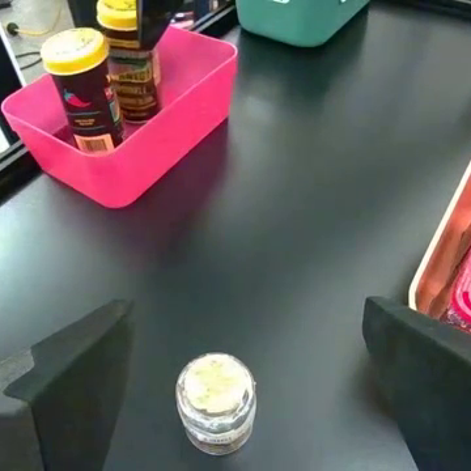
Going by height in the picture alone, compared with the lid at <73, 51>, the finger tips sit lower.
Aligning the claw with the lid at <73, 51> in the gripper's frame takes 11 cm left and 8 cm up.
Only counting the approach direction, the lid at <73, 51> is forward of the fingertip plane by 24 cm.
